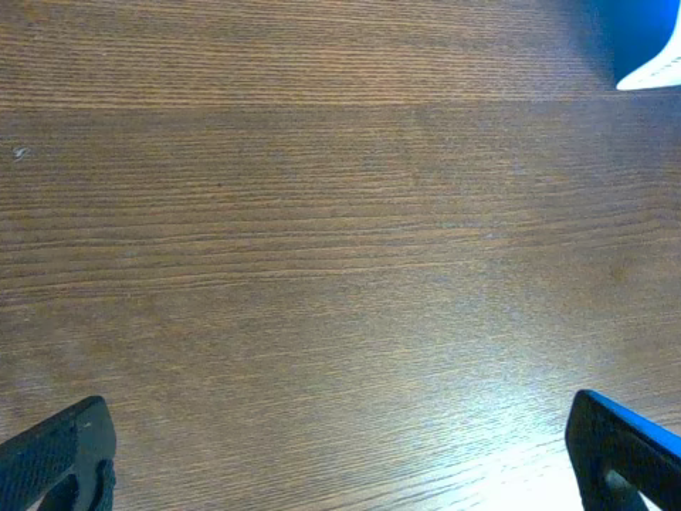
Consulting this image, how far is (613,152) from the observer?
1.084 feet

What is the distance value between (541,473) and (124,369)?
11.30 inches

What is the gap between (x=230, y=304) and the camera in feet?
0.896

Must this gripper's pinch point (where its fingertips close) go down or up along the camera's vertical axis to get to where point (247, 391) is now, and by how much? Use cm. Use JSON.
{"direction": "down", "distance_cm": 4.7}

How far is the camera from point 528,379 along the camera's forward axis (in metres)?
0.319

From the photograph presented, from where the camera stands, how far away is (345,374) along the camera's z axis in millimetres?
290

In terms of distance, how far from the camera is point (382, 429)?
0.972ft

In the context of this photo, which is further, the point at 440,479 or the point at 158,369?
the point at 440,479

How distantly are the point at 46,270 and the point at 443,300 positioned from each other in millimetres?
236

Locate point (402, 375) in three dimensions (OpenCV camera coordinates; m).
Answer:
(0.040, 0.078, 0.298)

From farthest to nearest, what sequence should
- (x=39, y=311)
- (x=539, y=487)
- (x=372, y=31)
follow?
(x=539, y=487)
(x=372, y=31)
(x=39, y=311)

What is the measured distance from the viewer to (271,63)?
275 mm

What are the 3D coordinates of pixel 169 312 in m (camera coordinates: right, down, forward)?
(-0.099, 0.033, 0.265)

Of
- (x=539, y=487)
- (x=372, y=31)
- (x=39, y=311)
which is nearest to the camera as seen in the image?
(x=39, y=311)

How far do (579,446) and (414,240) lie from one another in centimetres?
21.3

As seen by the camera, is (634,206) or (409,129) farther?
(634,206)

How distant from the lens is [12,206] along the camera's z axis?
9.69 inches

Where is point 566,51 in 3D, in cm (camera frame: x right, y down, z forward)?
(15.8, -14.3, 32.0)

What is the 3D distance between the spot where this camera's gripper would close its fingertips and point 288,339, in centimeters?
19.0

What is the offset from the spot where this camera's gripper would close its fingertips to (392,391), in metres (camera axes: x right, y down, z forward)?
(0.034, 0.054, 0.202)

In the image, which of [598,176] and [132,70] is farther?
[598,176]

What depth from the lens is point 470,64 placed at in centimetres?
30.4

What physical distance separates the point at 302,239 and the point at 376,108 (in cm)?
9.5

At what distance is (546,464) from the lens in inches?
12.77

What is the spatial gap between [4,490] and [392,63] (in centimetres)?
28.6

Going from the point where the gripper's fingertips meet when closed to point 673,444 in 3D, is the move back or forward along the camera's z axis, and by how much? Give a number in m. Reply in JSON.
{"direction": "back", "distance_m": 0.025}

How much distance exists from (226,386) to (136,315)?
66 millimetres
